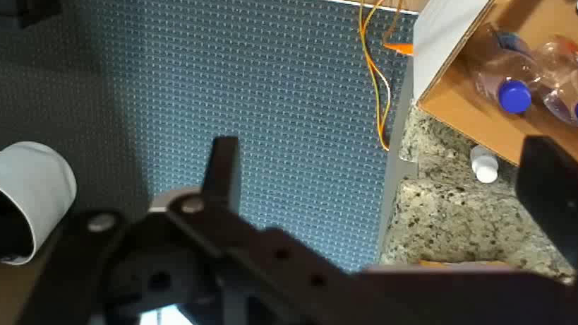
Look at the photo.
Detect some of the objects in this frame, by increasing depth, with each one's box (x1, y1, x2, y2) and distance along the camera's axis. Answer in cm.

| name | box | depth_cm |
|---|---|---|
| plastic water bottle | [463, 25, 538, 114] | 56.0 |
| white plastic bottle | [470, 145, 498, 184] | 67.5 |

